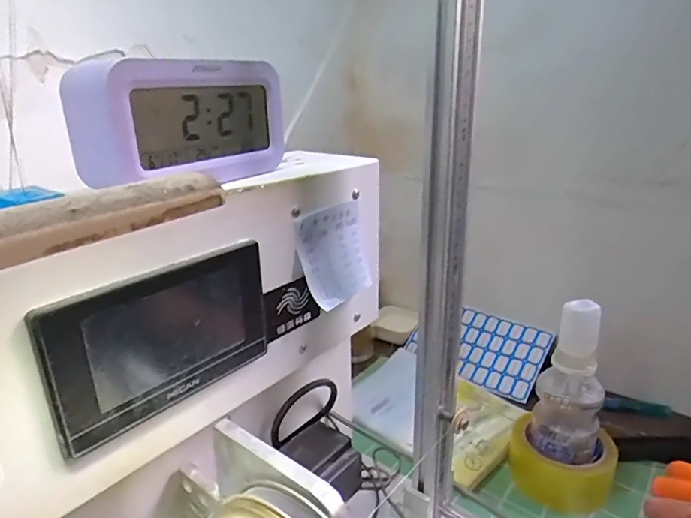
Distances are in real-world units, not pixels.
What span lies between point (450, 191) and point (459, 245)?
4.2cm

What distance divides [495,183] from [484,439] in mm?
338

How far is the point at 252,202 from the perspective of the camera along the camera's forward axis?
0.324 metres

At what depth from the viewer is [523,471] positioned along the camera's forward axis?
0.489 m

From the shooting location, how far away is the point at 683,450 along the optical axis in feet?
1.757

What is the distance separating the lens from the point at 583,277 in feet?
2.528

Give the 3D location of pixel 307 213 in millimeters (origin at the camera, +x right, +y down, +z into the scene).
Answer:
(-28, -34, 366)

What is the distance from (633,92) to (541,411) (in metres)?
0.312

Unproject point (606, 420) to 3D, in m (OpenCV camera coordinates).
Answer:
(0.314, 0.195, 0.590)

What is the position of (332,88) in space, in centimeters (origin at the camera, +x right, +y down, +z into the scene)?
(-2.1, -27.1, 78.1)

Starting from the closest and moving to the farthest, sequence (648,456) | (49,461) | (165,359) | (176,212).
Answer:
(176,212), (49,461), (165,359), (648,456)

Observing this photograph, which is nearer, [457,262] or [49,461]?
[49,461]

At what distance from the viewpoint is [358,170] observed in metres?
0.397

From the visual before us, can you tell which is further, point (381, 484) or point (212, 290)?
point (381, 484)

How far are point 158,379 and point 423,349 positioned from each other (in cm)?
20.9

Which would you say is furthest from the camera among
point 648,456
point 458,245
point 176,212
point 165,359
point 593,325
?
point 648,456

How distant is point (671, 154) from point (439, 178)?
28.4 centimetres

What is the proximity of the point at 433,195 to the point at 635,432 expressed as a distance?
437 millimetres

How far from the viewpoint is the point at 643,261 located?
67.7 centimetres

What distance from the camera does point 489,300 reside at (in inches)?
35.77

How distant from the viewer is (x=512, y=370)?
68.5 cm

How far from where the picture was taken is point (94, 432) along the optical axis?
0.852 ft
